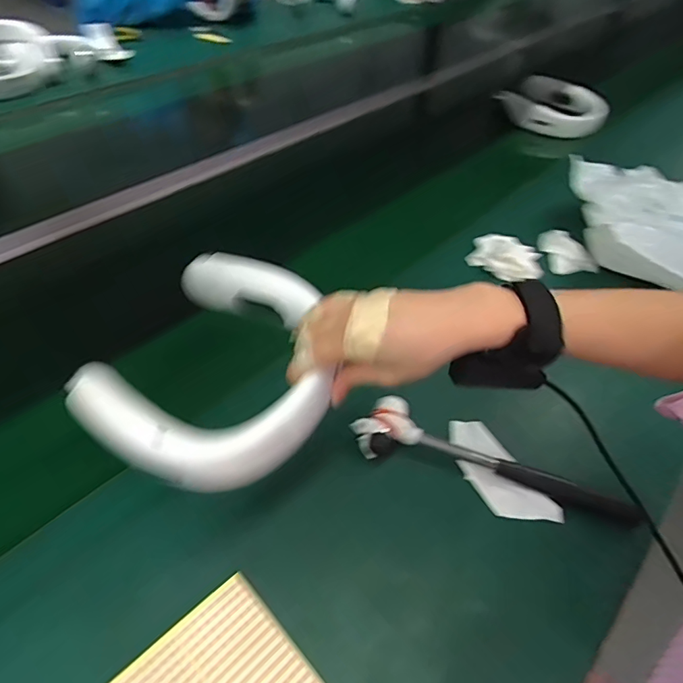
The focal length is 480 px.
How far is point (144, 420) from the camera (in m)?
0.362
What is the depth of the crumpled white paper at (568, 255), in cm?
70.9
